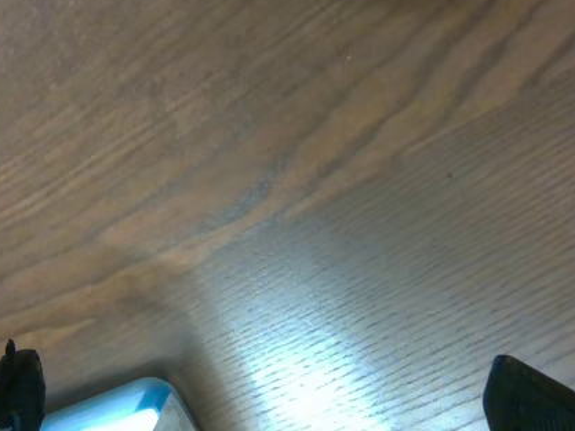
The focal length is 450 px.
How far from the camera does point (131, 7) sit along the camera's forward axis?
245 mm

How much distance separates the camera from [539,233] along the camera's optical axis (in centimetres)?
25.1

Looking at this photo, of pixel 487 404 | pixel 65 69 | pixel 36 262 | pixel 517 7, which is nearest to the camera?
pixel 487 404

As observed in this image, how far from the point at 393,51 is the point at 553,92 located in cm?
8.4

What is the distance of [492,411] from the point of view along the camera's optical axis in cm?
9.4

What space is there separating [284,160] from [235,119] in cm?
3.6

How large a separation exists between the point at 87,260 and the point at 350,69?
0.20 meters

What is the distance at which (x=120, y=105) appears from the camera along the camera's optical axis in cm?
25.5

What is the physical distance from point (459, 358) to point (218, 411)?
0.15 meters

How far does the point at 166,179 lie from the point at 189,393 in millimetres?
140

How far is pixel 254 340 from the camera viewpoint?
27.5 cm

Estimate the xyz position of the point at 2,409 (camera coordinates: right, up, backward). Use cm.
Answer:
(-5.2, -3.6, -7.8)

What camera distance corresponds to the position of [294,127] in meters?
0.25

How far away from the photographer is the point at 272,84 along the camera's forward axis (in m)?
0.25

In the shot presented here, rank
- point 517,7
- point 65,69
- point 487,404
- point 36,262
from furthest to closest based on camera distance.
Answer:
point 36,262 > point 65,69 > point 517,7 > point 487,404

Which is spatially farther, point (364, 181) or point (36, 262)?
point (36, 262)

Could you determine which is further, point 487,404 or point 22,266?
point 22,266

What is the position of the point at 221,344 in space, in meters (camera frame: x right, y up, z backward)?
(-0.042, -0.081, -0.277)

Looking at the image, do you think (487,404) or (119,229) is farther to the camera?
(119,229)

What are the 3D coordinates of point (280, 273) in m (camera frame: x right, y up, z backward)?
(-0.004, -0.035, -0.266)

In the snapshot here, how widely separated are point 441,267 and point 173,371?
0.585 feet

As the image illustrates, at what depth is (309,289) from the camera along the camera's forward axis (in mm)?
267

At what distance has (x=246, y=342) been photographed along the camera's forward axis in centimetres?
27.6
